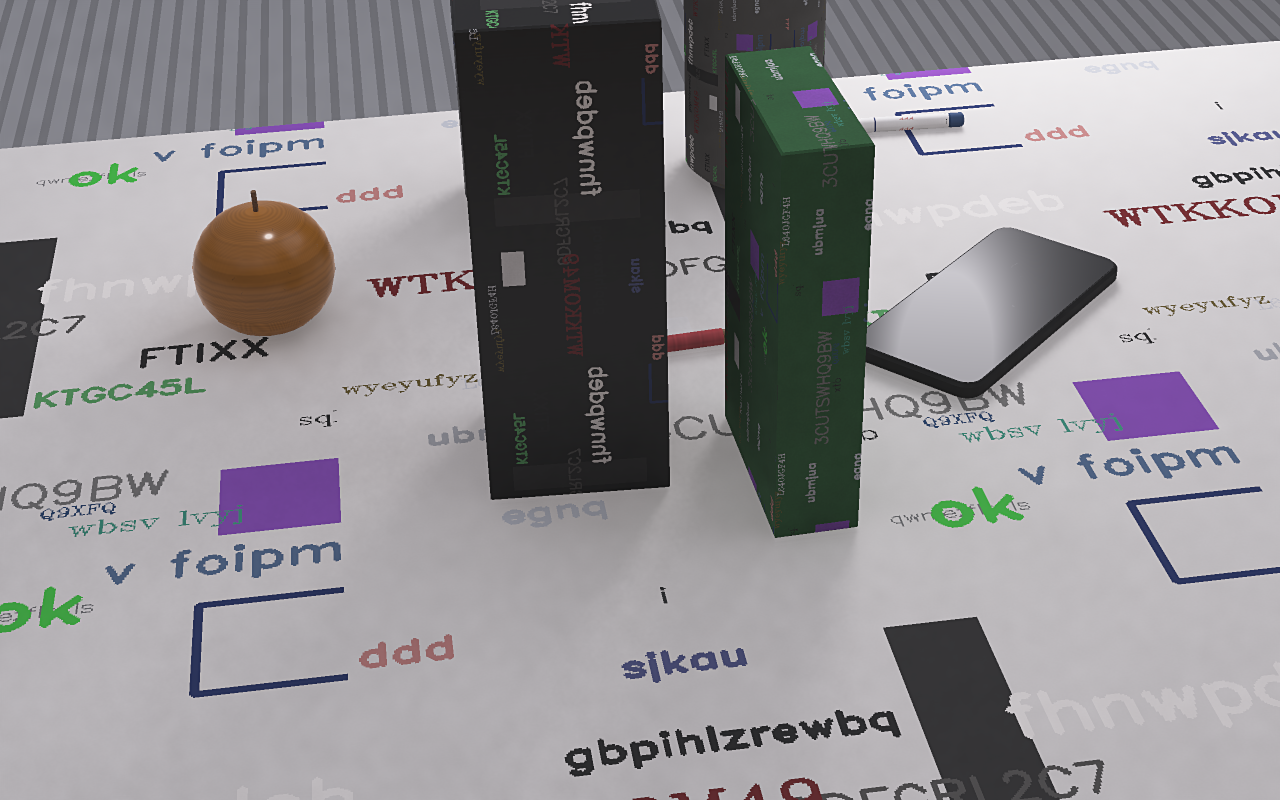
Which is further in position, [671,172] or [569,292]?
[671,172]

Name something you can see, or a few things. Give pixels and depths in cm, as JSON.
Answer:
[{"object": "box", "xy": [567, 240], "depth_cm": 77.8}, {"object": "pen", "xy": [912, 122], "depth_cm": 112.1}]

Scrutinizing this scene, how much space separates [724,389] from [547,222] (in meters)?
0.167

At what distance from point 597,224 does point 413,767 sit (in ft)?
0.710

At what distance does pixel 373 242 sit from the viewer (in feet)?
3.385

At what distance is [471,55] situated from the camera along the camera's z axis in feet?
2.405

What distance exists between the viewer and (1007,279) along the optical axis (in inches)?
38.16

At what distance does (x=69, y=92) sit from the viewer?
10.214ft

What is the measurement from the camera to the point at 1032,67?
119.2 cm

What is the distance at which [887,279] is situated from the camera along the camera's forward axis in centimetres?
98.8

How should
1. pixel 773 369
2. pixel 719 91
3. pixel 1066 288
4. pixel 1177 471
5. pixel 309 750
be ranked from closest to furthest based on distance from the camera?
pixel 309 750 → pixel 773 369 → pixel 1177 471 → pixel 1066 288 → pixel 719 91

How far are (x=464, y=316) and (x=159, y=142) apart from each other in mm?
270

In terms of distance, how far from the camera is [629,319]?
0.801 m

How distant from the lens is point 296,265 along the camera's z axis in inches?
36.38

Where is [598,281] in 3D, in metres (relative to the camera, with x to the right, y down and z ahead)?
(-0.016, -0.046, 0.790)

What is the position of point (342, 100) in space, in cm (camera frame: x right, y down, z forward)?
(-45.1, -45.4, 306.6)

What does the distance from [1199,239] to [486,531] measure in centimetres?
41.4

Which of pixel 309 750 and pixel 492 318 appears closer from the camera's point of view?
pixel 309 750
